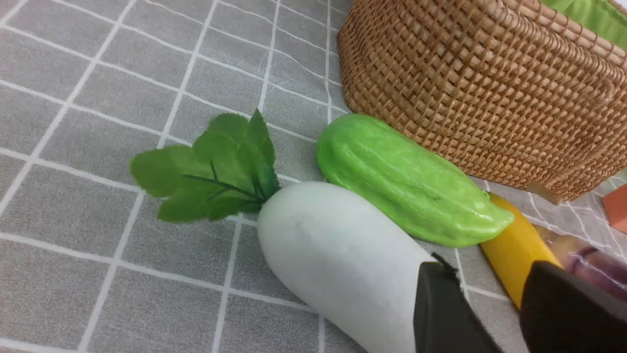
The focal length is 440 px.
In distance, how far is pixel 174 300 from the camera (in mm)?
192

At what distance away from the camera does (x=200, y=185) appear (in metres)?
0.205

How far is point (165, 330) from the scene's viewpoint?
18.3 centimetres

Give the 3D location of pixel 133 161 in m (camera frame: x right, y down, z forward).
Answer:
(-0.085, -0.010, 0.207)

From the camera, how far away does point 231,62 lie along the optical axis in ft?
1.048

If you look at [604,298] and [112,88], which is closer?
[604,298]

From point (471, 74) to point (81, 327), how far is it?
258mm

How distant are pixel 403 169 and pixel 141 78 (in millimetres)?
166

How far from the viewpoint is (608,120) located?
0.326 m

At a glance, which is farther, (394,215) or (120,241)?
(394,215)

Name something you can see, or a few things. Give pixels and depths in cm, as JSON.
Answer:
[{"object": "radish", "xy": [338, 255], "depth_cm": 19.1}, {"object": "banana", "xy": [514, 245], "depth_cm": 29.9}]

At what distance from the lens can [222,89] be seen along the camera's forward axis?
295 mm

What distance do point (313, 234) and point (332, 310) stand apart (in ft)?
0.115

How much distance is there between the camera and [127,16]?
0.296m

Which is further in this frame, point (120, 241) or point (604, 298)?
point (120, 241)

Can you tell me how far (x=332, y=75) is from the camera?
37.4 cm

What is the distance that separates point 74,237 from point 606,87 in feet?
1.082

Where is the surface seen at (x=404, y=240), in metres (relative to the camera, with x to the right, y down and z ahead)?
(0.042, 0.028, 0.214)
